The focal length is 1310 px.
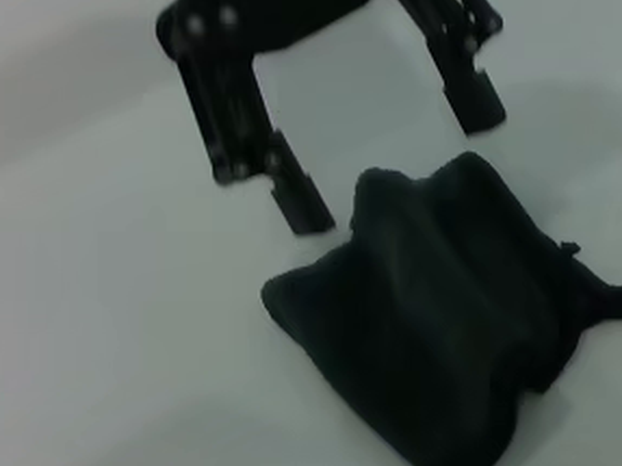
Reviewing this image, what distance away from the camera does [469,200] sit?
1.470 feet

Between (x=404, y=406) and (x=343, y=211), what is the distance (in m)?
0.109

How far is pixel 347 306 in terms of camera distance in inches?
16.73

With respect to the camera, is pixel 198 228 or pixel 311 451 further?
pixel 198 228

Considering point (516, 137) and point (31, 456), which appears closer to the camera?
point (31, 456)

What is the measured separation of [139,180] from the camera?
1.674 feet

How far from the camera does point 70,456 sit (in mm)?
418

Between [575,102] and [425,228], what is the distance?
0.126 meters

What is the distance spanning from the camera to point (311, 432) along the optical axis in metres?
0.412

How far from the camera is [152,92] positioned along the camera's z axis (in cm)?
54.9

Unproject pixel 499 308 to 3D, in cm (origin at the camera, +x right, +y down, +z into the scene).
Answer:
(5.7, 2.3, 39.1)

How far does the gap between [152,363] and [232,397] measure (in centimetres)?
3.3

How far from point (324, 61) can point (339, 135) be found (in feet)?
0.159

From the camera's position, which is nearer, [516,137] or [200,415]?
[200,415]

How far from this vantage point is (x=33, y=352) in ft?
1.484

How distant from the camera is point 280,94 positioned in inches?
21.23

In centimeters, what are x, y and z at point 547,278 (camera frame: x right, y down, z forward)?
(7.8, 1.5, 42.7)

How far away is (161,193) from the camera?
0.504m

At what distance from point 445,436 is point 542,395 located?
43 millimetres

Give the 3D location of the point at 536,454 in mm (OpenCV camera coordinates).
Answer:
(69, 68, 395)
